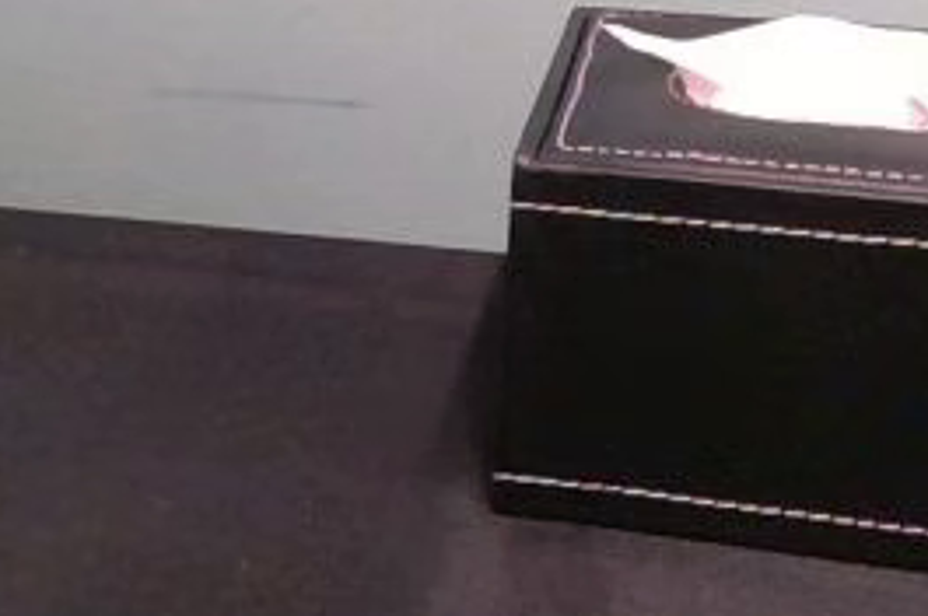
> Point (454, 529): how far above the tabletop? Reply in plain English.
Point (454, 529) is 0 mm above the tabletop.
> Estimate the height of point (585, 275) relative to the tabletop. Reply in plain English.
Point (585, 275) is 70 mm above the tabletop.
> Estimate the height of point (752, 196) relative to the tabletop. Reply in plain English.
Measured up from the tabletop, point (752, 196) is at 93 mm.
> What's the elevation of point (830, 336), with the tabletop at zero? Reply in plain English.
Point (830, 336) is 61 mm above the tabletop.
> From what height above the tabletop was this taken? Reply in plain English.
The camera is 209 mm above the tabletop.
